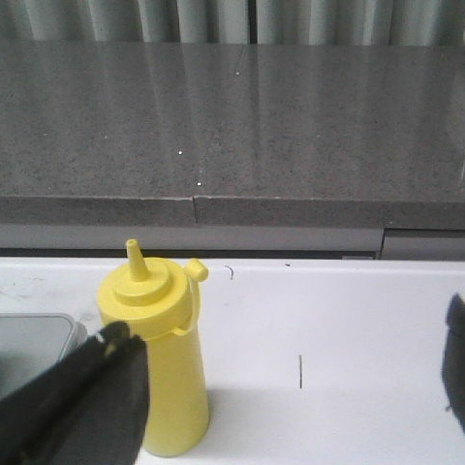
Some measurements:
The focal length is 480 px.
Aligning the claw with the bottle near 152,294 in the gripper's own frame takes 86 mm left and 79 mm down.
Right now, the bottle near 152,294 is 204 mm from the gripper tips.
